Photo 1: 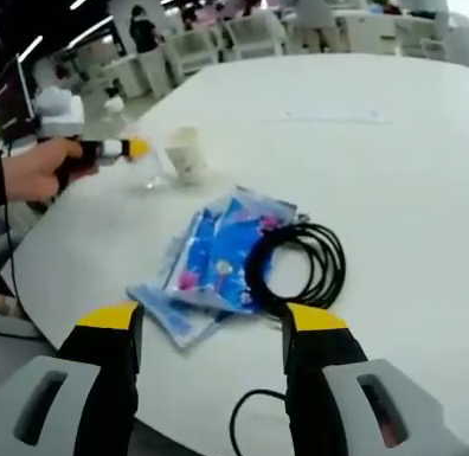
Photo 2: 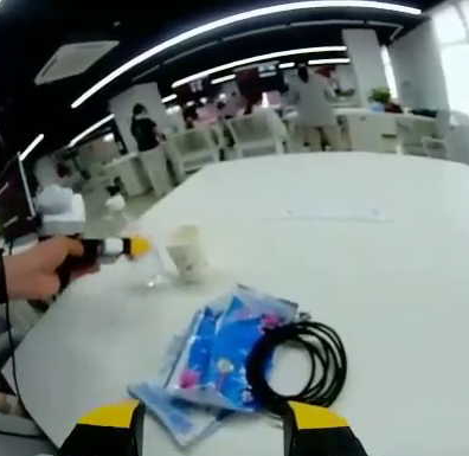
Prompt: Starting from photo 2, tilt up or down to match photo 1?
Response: down

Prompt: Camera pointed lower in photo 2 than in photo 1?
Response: no

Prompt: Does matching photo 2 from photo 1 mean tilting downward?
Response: no

